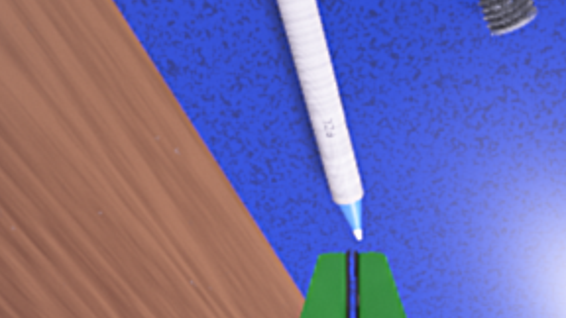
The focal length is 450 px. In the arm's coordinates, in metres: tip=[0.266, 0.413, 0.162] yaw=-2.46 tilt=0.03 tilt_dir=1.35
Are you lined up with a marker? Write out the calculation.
Marker: at (301, 18)
Going straight down, the gripper lands at: (354, 140)
Offset right in the image: about -0.016 m
Offset up in the image: about 0.050 m
Image right, in the arm's axes = (cos(yaw), sin(yaw)) = (cos(-2.46), sin(-2.46)) = (-0.777, -0.630)
Image up, in the arm's axes = (-sin(yaw), cos(yaw)) = (0.630, -0.777)
Move = offset right * image right + offset up * image up = -0.016 * (-0.777, -0.630) + 0.050 * (0.630, -0.777) = (0.044, -0.029) m
Goal = tip + move = (0.266, 0.413) + (0.044, -0.029) = (0.310, 0.384) m
Distance to move = sqrt(0.044^2 + (-0.029)^2) = 0.053 m
Lined up (within 0.02 m)? 0.053 >= 0.02, so no
